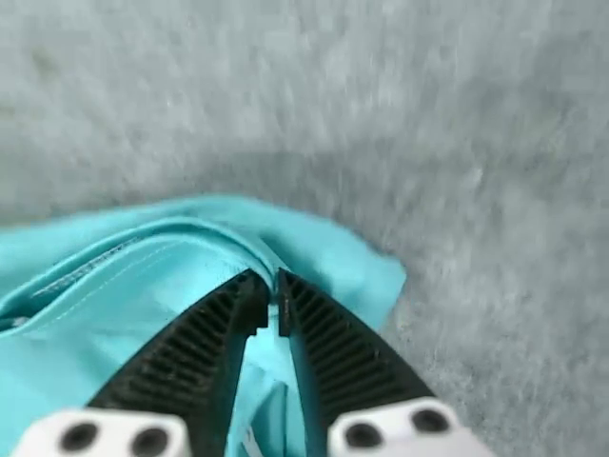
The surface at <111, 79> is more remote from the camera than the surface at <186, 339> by 6 cm.
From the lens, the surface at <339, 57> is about 15 cm away.
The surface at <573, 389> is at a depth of 18 cm.
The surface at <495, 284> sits 17 cm from the camera.
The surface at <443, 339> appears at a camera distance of 18 cm.
